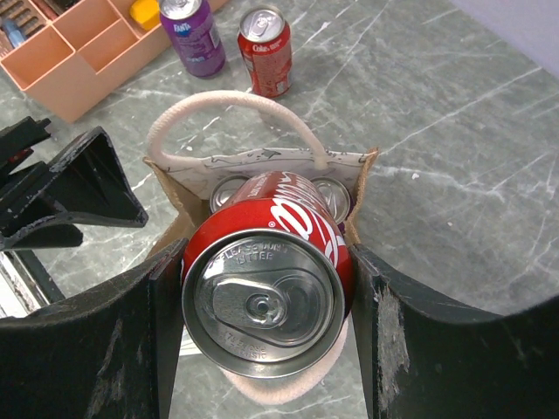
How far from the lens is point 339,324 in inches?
4.64

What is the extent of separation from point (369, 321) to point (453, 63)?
0.512 metres

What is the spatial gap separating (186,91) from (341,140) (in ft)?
0.804

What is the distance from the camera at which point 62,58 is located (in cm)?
49.3

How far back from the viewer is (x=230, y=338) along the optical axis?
0.118 meters

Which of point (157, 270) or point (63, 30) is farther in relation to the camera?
point (63, 30)

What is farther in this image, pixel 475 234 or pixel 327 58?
pixel 327 58

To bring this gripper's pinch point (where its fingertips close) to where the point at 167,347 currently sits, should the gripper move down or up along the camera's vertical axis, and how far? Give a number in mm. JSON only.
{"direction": "down", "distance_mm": 26}

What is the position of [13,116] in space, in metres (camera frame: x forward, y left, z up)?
(0.525, 0.422, 0.140)

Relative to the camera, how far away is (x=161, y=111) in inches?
20.11

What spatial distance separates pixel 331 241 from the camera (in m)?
0.121

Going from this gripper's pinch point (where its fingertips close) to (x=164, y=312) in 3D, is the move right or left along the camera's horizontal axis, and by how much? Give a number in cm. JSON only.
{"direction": "left", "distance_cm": 3.3}

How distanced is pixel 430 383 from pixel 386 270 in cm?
4.3

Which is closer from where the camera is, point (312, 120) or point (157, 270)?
point (157, 270)

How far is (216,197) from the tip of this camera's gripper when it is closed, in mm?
214

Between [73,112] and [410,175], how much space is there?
1.621ft

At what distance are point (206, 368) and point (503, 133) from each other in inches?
19.63

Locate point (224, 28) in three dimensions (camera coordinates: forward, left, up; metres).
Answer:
(0.542, 0.099, 0.284)

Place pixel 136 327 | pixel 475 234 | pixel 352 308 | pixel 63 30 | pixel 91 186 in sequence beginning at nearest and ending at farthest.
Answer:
1. pixel 136 327
2. pixel 352 308
3. pixel 91 186
4. pixel 475 234
5. pixel 63 30

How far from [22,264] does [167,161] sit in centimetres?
34.7

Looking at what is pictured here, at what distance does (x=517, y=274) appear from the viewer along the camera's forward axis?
1.384ft

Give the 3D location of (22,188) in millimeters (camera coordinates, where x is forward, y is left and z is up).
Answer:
(173, 135, 9)

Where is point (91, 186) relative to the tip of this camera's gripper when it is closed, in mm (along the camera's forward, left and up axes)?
(71, 123, 30)

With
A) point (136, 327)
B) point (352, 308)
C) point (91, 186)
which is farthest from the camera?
point (91, 186)

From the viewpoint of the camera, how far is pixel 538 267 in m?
0.422

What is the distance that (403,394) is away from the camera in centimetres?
8.1

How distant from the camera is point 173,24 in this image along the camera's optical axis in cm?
41.6
